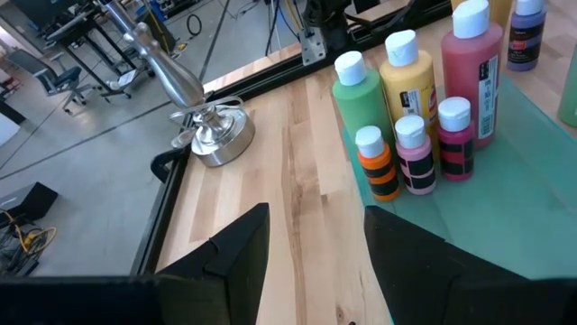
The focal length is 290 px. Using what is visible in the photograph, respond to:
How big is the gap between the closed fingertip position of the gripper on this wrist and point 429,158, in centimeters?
23.2

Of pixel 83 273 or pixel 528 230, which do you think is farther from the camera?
pixel 83 273

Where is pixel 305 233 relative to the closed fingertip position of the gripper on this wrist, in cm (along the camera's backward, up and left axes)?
(-26.4, -6.8, -0.8)

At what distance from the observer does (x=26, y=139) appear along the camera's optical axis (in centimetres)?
457.2

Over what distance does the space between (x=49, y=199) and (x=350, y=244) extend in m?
3.458

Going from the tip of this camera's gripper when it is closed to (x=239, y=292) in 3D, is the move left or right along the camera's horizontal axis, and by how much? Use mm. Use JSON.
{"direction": "left", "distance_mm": 22}

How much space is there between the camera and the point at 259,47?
3190 mm

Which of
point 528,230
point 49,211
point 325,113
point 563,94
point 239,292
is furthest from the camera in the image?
point 49,211

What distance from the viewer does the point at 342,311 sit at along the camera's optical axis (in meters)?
0.295

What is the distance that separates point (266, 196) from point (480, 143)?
0.287 metres

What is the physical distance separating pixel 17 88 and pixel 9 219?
13.494 feet

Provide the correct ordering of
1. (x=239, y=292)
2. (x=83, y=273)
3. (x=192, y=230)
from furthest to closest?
(x=83, y=273) > (x=192, y=230) > (x=239, y=292)

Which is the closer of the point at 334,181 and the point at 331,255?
the point at 331,255

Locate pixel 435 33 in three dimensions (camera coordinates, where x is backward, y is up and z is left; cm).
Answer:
(-52.9, 24.0, -26.3)

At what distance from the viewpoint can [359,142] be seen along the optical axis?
295 millimetres

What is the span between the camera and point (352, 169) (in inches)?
16.06

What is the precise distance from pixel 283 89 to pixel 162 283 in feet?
2.014

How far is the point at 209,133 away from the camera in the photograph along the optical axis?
545 millimetres

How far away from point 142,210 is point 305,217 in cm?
206.7

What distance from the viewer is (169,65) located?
1.519 feet

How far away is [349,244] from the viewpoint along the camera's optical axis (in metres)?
0.338

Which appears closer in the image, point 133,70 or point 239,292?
point 239,292

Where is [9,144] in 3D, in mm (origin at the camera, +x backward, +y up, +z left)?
(-4735, 334, 4616)

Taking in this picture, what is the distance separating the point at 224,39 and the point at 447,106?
4.008m

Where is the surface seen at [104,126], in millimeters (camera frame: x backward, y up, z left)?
(-3600, 478, 2326)

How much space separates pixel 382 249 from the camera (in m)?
0.089

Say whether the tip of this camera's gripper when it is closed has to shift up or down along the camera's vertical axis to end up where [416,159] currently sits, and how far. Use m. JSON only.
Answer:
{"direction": "up", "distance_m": 0.025}
